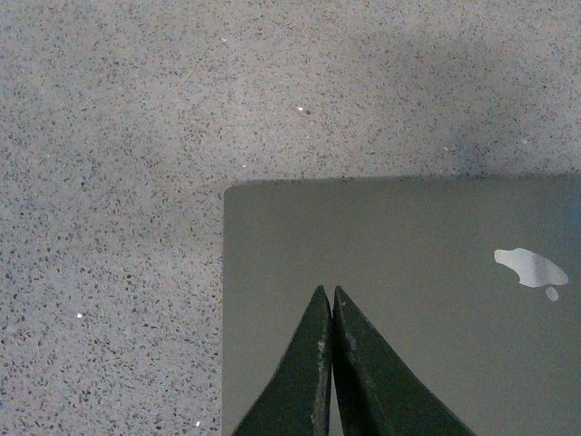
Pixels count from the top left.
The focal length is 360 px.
**Question:** What's nearer the camera in this picture, the point at (143, 62) or the point at (270, 351)?
**Answer:** Between the point at (143, 62) and the point at (270, 351), the lens is nearest to the point at (270, 351).

**Question:** For this image, determine the depth of the point at (495, 132).
**Answer:** The point at (495, 132) lies at roughly 29.4 centimetres from the camera.

**Question:** The point at (202, 331) is how far from the point at (270, 351)?
**Answer:** From the point at (270, 351) to the point at (202, 331) it is 4.3 centimetres.

**Question:** What's the distance from my viewpoint to the point at (202, 331)?
**Answer:** The range from the camera to the point at (202, 331) is 22.2 centimetres.

**Question:** delta depth the point at (557, 160) vs the point at (117, 340)?
**Answer:** The depth gap between the point at (117, 340) and the farther point at (557, 160) is 8.3 centimetres.

**Question:** Work out how far the point at (73, 17) is from the camera's viewpoint.
**Answer:** The estimated depth of the point at (73, 17) from the camera is 26.3 centimetres.

**Question:** Give the 3D distance separating the point at (495, 132) and the point at (143, 62).
**Answer:** In the real scene, the point at (495, 132) and the point at (143, 62) are separated by 28.0 centimetres, point to point.

**Question:** what's the real distance the point at (73, 17) to the point at (117, 340)
**Answer:** The 3D distance between the point at (73, 17) and the point at (117, 340) comes to 23.3 centimetres.

